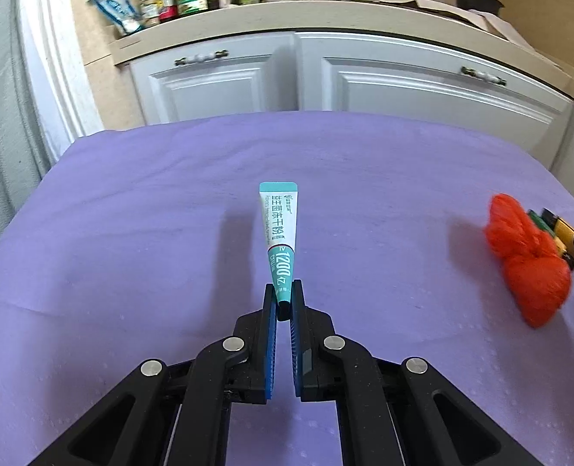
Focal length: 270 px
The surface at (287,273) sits 4 in from the camera.
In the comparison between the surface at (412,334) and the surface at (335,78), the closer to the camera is the surface at (412,334).
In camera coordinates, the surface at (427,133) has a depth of 11 in.
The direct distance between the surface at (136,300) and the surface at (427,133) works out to 14 in.
